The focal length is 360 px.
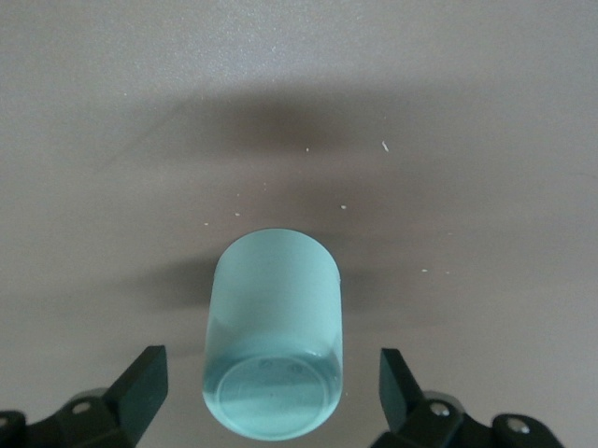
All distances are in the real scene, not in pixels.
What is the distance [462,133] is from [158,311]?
0.659 ft

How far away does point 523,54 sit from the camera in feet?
0.567

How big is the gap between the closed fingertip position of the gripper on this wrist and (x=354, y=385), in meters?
0.111

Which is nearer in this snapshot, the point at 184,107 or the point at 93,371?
the point at 184,107

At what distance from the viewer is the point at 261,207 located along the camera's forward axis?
7.79 inches

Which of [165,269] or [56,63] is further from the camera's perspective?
[165,269]

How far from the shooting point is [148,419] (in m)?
0.131

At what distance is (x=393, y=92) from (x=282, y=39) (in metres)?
0.059

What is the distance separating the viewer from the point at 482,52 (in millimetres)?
172

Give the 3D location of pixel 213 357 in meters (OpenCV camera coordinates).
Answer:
(-0.034, 0.051, 0.139)

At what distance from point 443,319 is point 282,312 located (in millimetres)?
132

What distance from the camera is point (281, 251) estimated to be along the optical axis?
188mm

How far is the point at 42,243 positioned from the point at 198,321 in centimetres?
9.8

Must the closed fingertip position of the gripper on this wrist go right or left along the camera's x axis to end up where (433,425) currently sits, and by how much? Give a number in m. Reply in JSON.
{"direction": "right", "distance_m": 0.047}

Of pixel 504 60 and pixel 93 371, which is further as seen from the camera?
pixel 93 371

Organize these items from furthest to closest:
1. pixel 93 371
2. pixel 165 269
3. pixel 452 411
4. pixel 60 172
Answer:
pixel 93 371 > pixel 165 269 > pixel 60 172 > pixel 452 411

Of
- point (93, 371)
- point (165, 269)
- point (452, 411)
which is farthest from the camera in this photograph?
point (93, 371)

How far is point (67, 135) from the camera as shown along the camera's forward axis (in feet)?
0.587

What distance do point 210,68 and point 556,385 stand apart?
0.308 meters

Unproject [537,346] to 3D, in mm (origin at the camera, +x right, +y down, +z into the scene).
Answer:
(161, 83, 244)

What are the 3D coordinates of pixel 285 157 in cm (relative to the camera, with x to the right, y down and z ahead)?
(-0.8, -3.5, 18.8)

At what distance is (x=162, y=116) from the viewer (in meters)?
0.177

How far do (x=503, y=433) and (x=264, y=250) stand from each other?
126 millimetres

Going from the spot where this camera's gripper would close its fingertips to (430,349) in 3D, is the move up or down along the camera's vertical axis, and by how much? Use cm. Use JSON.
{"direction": "down", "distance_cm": 2.3}

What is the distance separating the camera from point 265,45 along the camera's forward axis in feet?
0.548

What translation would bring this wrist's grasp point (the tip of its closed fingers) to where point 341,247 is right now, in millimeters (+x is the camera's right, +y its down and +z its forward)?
(34, -47, 45)

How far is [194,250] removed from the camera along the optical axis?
0.206 m
